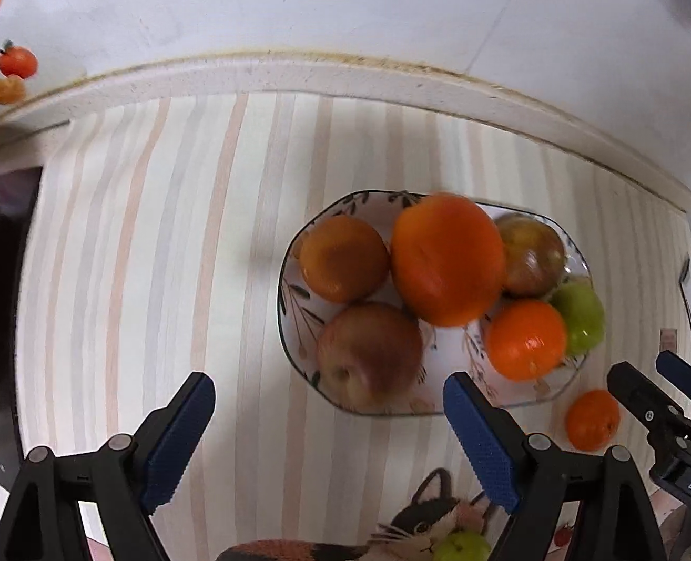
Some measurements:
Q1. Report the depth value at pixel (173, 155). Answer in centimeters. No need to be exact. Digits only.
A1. 24

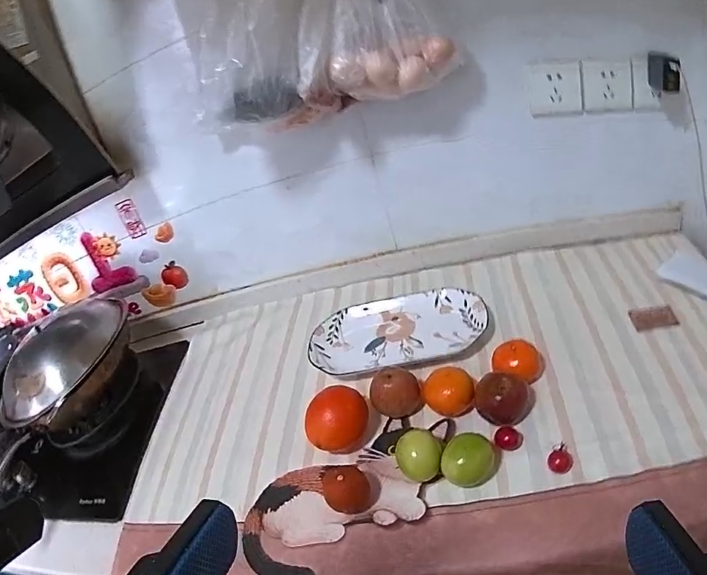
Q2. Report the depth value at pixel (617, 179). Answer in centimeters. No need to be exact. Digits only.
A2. 72

